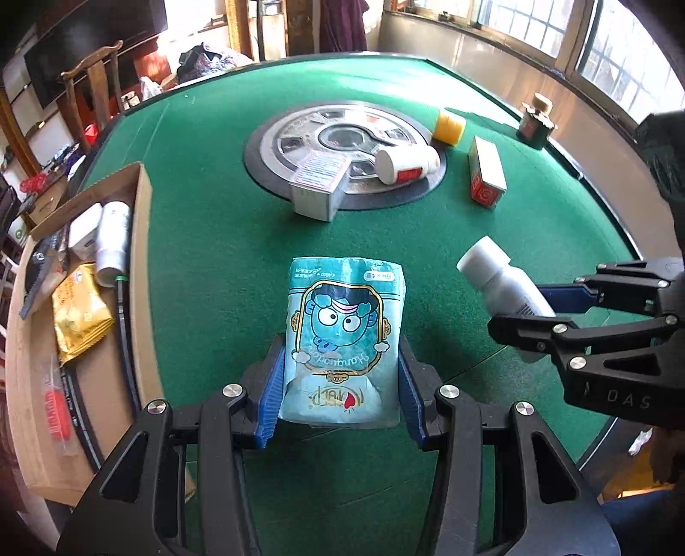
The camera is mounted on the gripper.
| the point at (x=245, y=81) depth (from camera) | 39 centimetres |
| camera range to the point at (x=171, y=236) | 20 centimetres |
| the green tabletop at (x=206, y=223) to the point at (x=144, y=434) dist | 19 centimetres |
| open cardboard box position in the image | (x=144, y=205) |
